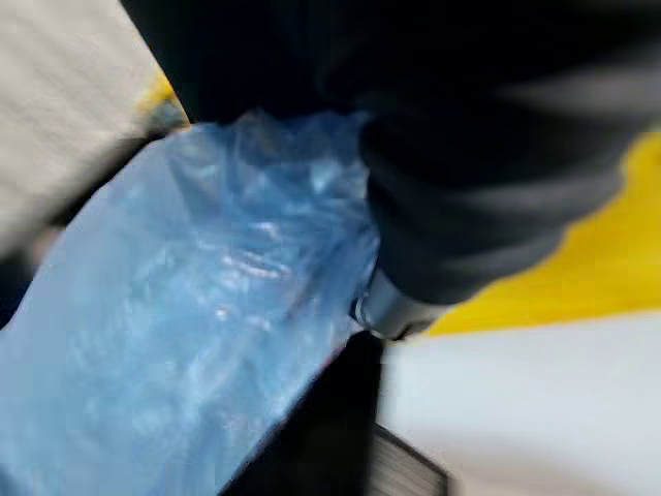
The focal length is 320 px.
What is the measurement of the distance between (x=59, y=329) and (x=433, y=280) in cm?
12.9

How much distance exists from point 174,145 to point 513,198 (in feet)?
0.35

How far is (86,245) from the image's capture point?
11.4 centimetres

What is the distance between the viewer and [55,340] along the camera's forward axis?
115 mm

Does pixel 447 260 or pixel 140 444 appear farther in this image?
pixel 140 444

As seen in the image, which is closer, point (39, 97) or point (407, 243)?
point (407, 243)

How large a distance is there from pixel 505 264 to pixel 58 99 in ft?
2.23

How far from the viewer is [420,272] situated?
0.07m

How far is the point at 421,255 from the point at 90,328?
0.12m

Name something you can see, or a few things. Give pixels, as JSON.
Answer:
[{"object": "blue bag", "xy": [186, 311]}]

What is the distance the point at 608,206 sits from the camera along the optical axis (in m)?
0.23

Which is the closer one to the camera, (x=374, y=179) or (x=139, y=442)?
(x=374, y=179)

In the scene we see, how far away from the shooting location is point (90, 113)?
52.0 centimetres

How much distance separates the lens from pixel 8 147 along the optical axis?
439mm

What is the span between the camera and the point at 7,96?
1.475ft

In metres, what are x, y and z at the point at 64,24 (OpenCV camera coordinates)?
(-0.447, -0.398, 0.521)

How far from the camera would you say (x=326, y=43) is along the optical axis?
49mm

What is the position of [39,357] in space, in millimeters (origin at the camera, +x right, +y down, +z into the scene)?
(-106, 32, 115)
